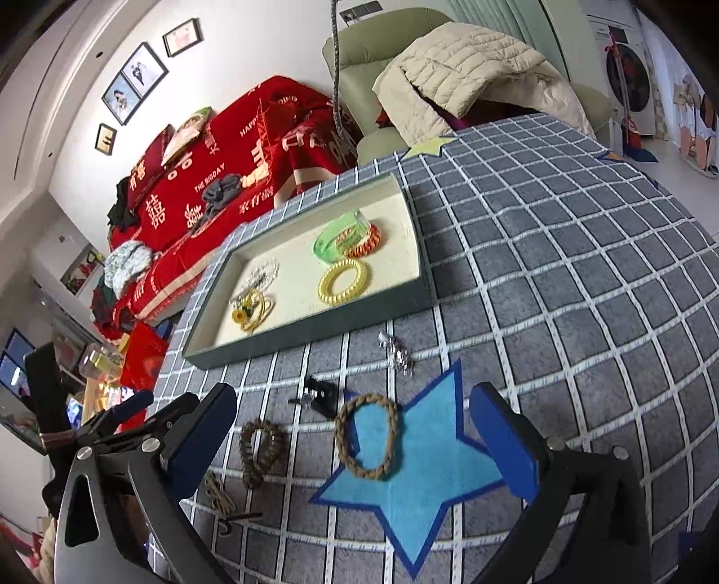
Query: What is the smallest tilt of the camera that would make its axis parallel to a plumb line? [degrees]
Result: approximately 50 deg
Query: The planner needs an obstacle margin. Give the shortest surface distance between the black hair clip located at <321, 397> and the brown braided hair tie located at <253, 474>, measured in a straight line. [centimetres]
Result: approximately 2.2 centimeters
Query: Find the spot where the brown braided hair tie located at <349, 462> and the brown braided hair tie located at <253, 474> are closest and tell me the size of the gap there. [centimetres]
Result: approximately 4.8 centimeters
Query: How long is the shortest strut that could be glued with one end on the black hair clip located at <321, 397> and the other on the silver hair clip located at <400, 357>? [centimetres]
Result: approximately 4.4 centimeters
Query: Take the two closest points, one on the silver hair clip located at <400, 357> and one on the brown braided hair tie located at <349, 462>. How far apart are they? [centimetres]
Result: approximately 2.7 centimeters
